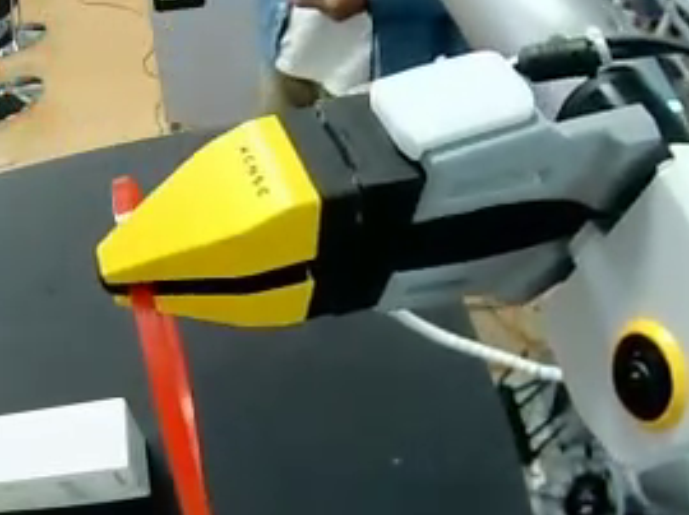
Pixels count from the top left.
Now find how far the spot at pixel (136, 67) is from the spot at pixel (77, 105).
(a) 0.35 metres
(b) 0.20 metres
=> a
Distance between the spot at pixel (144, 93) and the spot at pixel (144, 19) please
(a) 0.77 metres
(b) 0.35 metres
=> a
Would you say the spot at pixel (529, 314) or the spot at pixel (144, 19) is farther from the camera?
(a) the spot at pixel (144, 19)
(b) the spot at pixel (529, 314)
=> a
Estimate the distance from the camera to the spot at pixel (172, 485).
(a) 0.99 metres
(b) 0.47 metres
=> b
